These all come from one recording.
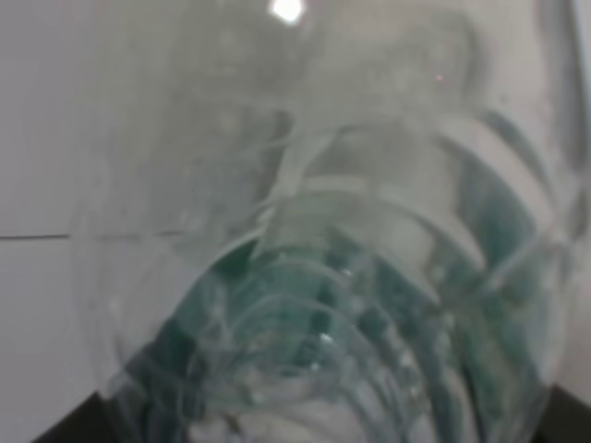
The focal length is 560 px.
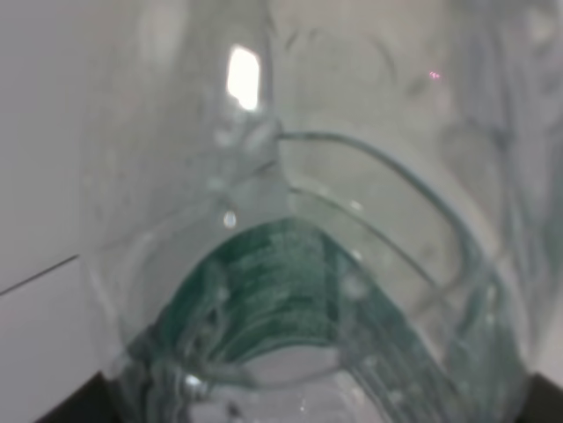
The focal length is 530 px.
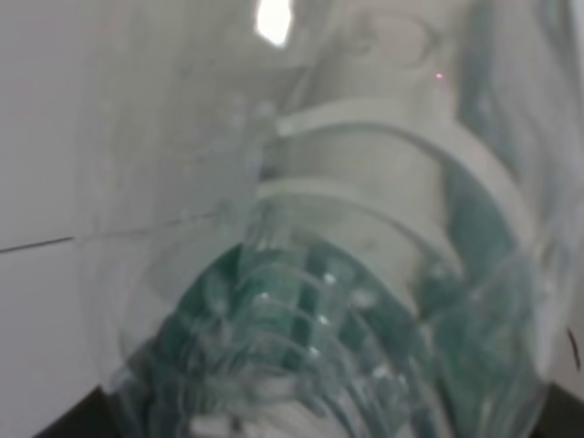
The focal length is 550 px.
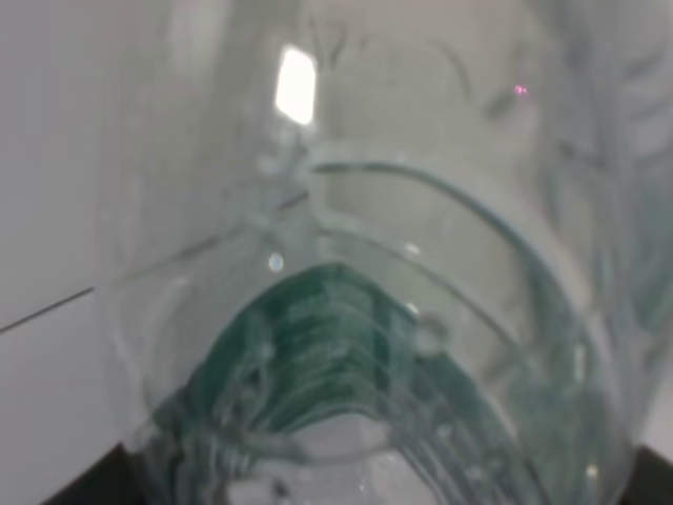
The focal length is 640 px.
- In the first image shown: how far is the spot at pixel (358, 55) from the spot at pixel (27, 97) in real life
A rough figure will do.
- 202 mm
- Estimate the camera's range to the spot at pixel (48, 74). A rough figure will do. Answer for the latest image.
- 332 mm
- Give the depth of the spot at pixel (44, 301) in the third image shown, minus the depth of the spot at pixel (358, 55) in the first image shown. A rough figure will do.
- 47 mm
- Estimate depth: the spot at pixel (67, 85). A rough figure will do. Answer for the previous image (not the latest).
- 339 mm
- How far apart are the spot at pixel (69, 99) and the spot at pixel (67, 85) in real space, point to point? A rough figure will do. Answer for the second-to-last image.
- 8 mm
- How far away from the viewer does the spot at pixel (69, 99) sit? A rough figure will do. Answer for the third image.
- 341 mm
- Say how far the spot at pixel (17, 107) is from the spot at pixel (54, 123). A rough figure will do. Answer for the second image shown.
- 24 mm
